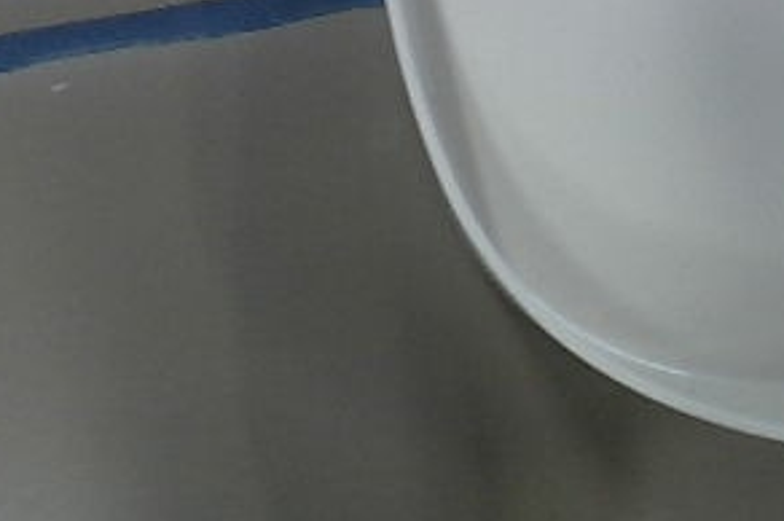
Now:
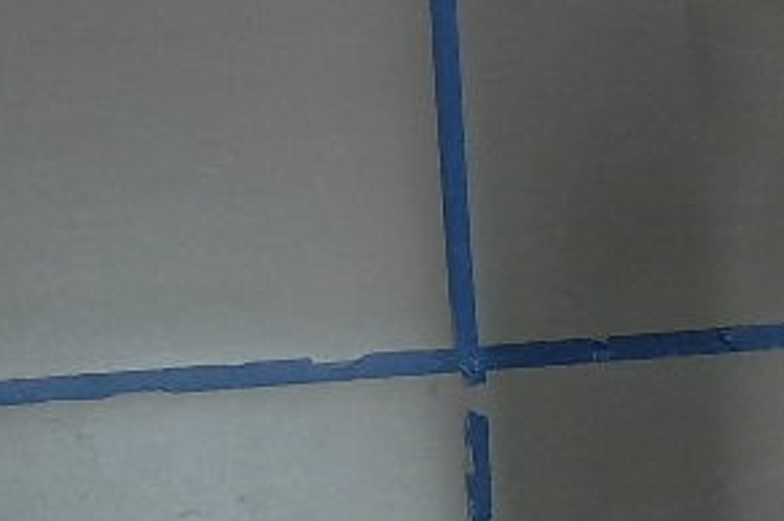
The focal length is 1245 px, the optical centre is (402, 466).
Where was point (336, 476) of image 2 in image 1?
out of view
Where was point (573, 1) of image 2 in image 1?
[94, 448]
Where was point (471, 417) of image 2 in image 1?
out of view
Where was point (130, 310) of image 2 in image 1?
out of view
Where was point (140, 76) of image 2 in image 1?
out of view
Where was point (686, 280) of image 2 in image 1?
out of view
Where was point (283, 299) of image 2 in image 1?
out of view
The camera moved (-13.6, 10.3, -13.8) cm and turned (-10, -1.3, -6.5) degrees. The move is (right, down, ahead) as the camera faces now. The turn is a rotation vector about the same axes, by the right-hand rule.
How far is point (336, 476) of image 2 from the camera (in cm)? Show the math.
In image 1: out of view, so can't triangulate
Depth by eye ≈ 50.7 cm
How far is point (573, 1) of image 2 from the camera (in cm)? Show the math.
In image 1: (94, 448)
Lens distortion: small
Corrected for the turn = (94, 448) rotated by (10, 1.3, 6.5) degrees = (134, 195)
Parallax in x = 134 − 573 = -439 px
Pixels from centre = 134 − 402 = -268 px
Depth = (focal length × move right − pixels from centre × move ahead) ÷ parallax = (1245 × (-13.6) − (-268) × (-13.8)) ÷ (-439) = (-16932 − 3698.4) ÷ (-439) = -20630.4 ÷ (-439) = 47.0 cm
